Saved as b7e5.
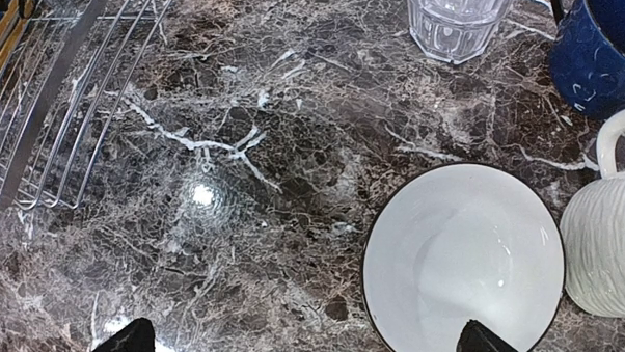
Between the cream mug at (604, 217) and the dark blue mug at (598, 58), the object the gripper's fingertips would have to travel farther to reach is the dark blue mug.
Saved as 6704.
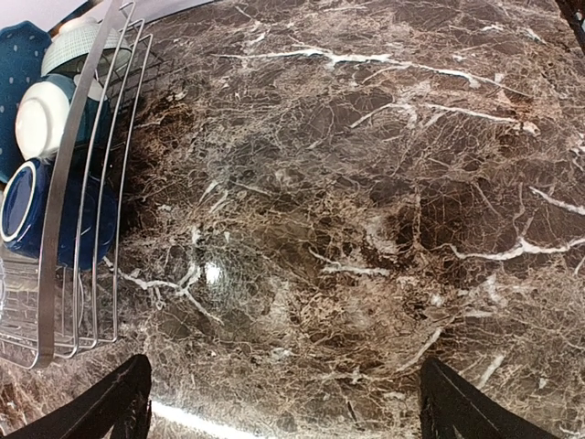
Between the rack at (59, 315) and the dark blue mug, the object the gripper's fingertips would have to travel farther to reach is the rack.
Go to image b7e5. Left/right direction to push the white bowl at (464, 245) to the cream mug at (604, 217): right.
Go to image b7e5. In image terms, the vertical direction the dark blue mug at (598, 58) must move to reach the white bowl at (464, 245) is down.
